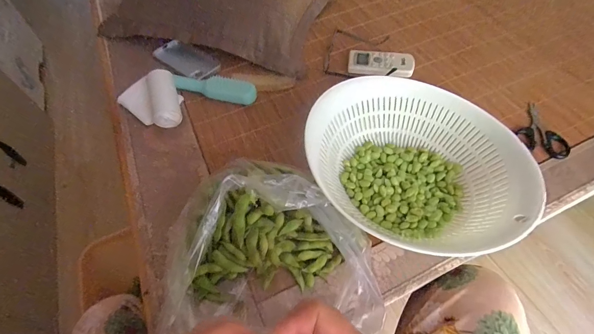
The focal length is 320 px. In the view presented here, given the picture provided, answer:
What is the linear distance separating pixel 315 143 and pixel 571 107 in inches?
18.30

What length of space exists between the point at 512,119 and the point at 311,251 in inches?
16.20

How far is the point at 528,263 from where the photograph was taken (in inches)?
33.78

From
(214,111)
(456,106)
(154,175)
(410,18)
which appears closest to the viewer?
(456,106)

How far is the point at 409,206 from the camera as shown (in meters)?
0.421

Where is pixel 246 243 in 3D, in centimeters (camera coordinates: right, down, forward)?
(-6.4, 9.6, 40.1)

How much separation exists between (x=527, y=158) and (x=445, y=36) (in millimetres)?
435

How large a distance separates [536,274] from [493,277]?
601 millimetres

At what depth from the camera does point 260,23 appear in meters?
0.651

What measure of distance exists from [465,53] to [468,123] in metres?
0.294

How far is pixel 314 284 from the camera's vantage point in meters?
0.400

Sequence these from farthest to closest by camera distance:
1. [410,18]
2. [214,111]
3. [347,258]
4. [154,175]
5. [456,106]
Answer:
[410,18], [214,111], [154,175], [456,106], [347,258]

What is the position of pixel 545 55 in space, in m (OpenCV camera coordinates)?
(0.495, -0.221, 0.636)

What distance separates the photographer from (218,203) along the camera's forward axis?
38.1 centimetres

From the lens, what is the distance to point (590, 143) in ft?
1.665

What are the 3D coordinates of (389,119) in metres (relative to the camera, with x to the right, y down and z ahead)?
(0.145, -0.074, 0.504)

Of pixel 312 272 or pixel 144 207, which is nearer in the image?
pixel 312 272

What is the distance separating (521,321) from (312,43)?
59.8cm

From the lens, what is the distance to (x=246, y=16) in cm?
66.3

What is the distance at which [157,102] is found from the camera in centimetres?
55.5

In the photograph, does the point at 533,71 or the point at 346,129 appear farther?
the point at 533,71

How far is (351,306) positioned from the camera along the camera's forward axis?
378mm
